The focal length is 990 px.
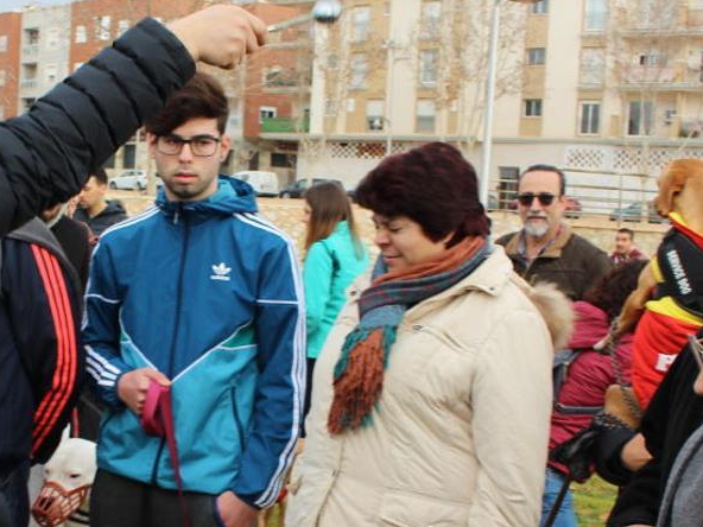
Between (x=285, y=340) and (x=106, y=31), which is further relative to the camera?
(x=106, y=31)

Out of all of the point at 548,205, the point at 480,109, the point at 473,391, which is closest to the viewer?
the point at 473,391

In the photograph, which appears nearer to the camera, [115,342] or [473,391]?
[473,391]

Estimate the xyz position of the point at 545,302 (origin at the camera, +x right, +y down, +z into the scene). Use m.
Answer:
(0.65, 0.13, 3.35)

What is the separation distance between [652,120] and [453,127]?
10.2 m

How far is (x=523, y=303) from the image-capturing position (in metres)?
3.03

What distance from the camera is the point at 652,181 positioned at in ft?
144

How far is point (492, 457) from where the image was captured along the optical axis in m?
2.84

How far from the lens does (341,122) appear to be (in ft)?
185

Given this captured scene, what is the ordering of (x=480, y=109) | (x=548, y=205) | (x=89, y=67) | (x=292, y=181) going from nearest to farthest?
(x=89, y=67)
(x=548, y=205)
(x=480, y=109)
(x=292, y=181)

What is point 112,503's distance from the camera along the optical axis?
3292mm

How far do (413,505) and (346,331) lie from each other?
2.14 feet

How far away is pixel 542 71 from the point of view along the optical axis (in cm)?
5260

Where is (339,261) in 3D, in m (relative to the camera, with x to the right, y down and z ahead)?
(-0.08, -0.01, 6.38)

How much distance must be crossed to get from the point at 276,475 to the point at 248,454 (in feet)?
0.38

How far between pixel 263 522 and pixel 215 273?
8.43 feet

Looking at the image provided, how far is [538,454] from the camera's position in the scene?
290cm

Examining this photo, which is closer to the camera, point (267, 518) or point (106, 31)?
point (267, 518)

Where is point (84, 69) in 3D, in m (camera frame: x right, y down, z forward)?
(-0.49, -0.35, 1.78)

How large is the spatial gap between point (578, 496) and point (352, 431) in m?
4.51

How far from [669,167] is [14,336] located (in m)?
2.41

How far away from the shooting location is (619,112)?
165 ft

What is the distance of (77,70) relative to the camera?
1.80 meters
